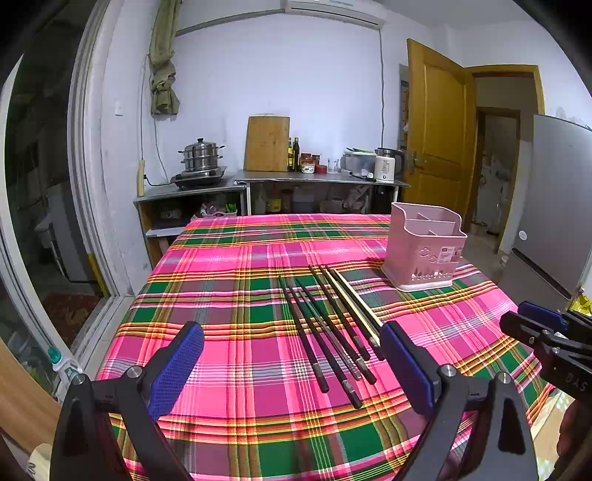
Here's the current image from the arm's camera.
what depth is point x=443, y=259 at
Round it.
36 centimeters

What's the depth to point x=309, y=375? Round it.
24 centimeters

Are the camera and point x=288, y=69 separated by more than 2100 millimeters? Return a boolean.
false

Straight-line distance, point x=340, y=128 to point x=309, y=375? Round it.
184 centimeters

